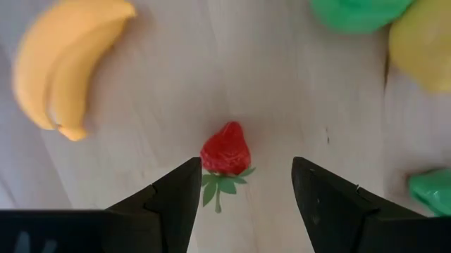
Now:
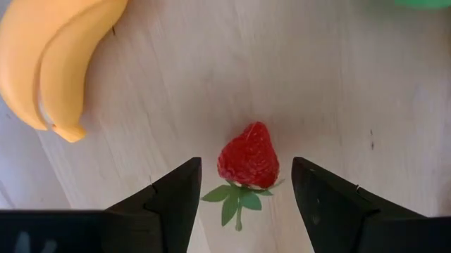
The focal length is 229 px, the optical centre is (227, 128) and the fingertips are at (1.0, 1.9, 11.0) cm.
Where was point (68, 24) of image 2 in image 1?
[73, 46]
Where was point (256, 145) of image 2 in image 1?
[231, 140]
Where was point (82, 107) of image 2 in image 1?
[84, 110]
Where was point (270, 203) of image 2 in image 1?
[244, 188]
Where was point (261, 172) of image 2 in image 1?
[234, 162]
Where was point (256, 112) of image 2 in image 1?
[231, 114]
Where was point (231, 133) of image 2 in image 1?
[210, 131]
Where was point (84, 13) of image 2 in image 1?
[89, 36]
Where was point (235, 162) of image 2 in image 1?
[213, 155]
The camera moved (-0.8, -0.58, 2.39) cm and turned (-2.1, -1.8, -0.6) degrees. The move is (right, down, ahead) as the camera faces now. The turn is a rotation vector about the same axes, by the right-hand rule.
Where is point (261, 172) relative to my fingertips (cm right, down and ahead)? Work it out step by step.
Same point in image 1: (234, 162)
Lens distortion: small
Without the rotation = (234, 162) rotated by (2.1, 1.8, 0.6) degrees = (241, 154)
Shift in x = 241 − 261 = -20 px
Pixels from centre = 241 − 227 = 14 px
Depth = (focal length × move right − pixels from centre × move ahead) ÷ shift = (229 × (-0.8) − 14 × 2.39) ÷ (-20) = (-183.2 − 33.46) ÷ (-20) = -216.66 ÷ (-20) = 10.8 cm
Right of the camera = (x − centre x) × depth ÷ focal length = (261 − 227) × 10.8 ÷ 229 = 1.6 cm
Down from the camera = (y − centre y) × depth ÷ focal length = (172 − 128) × 10.8 ÷ 229 = 2.1 cm
From the fingertips = (right, down, depth) − fingertips = (1.6, 2.1, 10.8) − (1.0, 1.9, 11.0) = (0.6, 0.2, -0.2) cm
Is that point where the fingertips would close? yes
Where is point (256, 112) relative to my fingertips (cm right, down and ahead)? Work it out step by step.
Same point in image 1: (231, 114)
Lens distortion: small
Without the rotation = (231, 114) rotated by (2.1, 1.8, 0.6) degrees = (238, 106)
Shift in x = 238 − 256 = -18 px
Pixels from centre = 238 − 227 = 11 px
Depth = (focal length × move right − pixels from centre × move ahead) ÷ shift = (229 × (-0.8) − 11 × 2.39) ÷ (-18) = (-183.2 − 26.29) ÷ (-18) = -209.49 ÷ (-18) = 11.6 cm
Right of the camera = (x − centre x) × depth ÷ focal length = (256 − 227) × 11.6 ÷ 229 = 1.5 cm
Down from the camera = (y − centre y) × depth ÷ focal length = (112 − 128) × 11.6 ÷ 229 = -0.8 cm
From the fingertips = (right, down, depth) − fingertips = (1.5, -0.8, 11.6) − (1.0, 1.9, 11.0) = (0.5, -2.7, 0.6) cm
Is that point where the fingertips would close? no
